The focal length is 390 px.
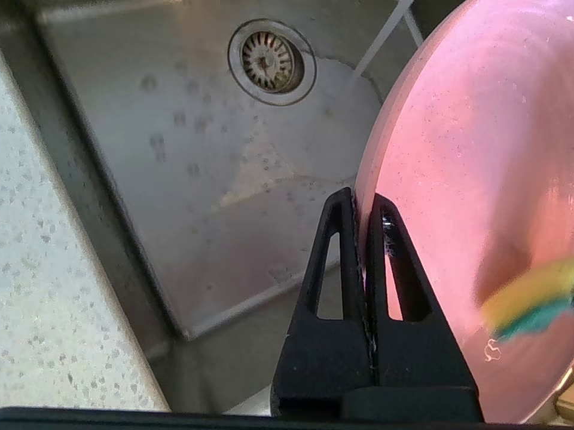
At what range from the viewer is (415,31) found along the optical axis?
549mm

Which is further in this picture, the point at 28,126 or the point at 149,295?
the point at 149,295

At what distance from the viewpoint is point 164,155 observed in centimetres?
41.8

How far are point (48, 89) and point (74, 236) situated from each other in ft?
0.812

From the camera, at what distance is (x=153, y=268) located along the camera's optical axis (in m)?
0.396

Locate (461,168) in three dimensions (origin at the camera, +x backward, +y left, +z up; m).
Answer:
(-0.161, -0.075, 0.020)

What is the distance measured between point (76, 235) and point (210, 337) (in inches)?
8.48

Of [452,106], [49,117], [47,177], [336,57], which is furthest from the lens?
[336,57]

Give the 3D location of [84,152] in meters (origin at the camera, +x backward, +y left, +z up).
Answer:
(-0.393, 0.195, 0.060)

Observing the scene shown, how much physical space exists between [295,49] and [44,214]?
0.374m

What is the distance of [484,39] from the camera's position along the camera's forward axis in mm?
144

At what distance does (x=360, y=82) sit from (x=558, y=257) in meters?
0.380

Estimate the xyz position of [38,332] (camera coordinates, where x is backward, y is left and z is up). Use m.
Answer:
(-0.203, 0.123, -0.059)

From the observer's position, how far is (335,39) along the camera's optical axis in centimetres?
51.5

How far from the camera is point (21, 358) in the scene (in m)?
0.199

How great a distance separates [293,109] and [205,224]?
17.6cm

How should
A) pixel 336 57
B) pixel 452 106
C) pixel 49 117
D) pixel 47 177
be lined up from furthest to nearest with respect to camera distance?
1. pixel 336 57
2. pixel 49 117
3. pixel 47 177
4. pixel 452 106

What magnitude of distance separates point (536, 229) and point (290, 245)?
0.286 meters

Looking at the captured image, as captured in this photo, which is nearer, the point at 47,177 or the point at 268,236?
the point at 47,177

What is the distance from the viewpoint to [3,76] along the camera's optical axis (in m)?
0.216

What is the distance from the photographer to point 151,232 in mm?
401

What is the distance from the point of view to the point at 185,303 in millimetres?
399

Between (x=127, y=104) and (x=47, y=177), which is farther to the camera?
(x=127, y=104)
